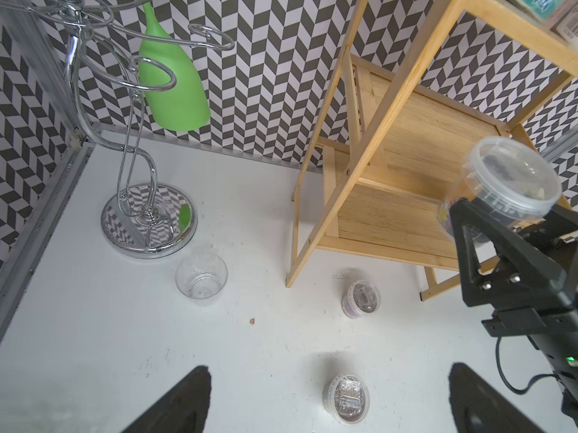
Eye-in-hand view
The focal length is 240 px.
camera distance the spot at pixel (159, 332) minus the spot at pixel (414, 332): -9.5 cm
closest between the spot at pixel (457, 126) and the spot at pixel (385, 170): the spot at pixel (385, 170)
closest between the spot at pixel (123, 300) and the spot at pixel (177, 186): the spot at pixel (123, 300)
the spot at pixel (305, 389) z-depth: 40.8 cm
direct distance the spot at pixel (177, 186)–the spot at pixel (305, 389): 45.2 cm
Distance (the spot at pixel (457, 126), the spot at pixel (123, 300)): 59.8 cm
